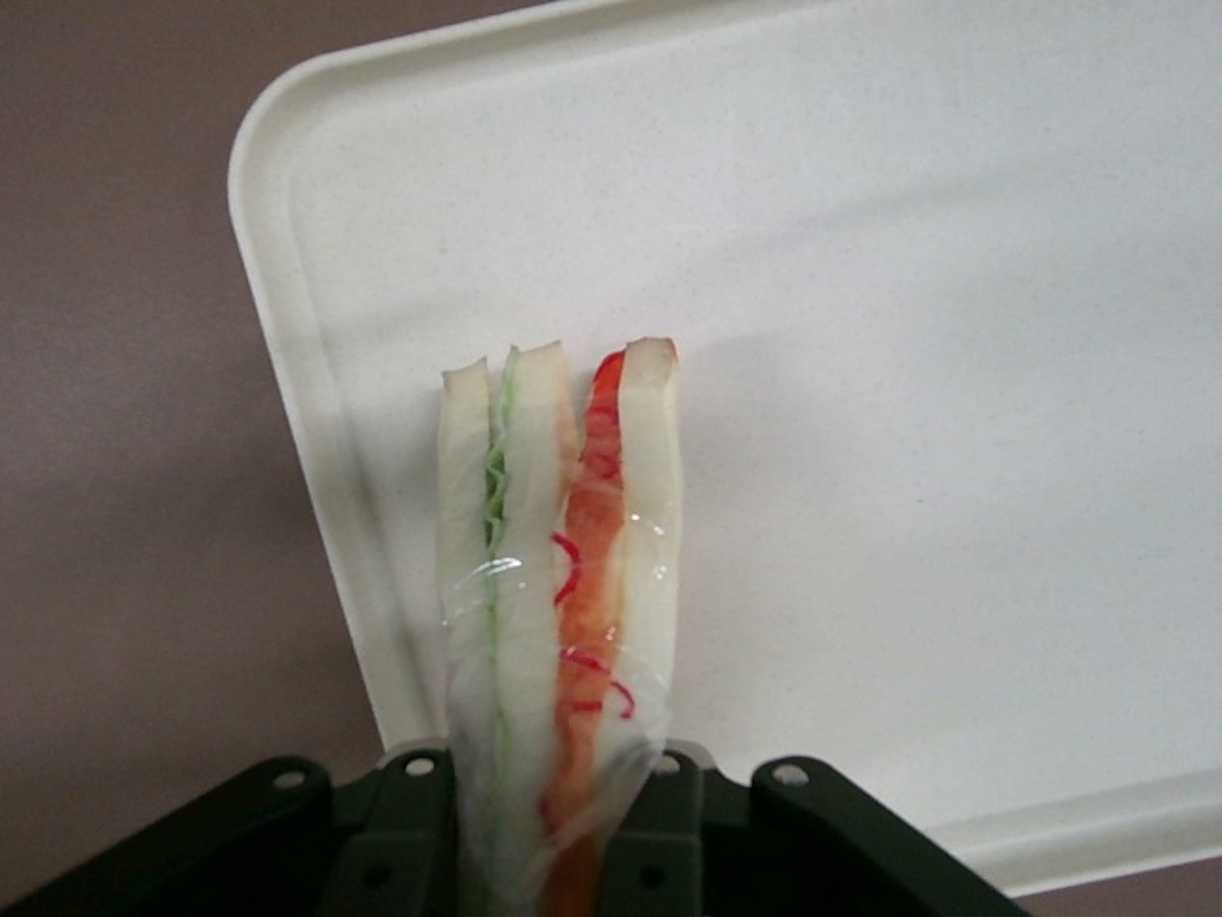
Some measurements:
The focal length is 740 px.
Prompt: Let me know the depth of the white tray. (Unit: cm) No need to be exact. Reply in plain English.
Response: The depth is 20 cm.

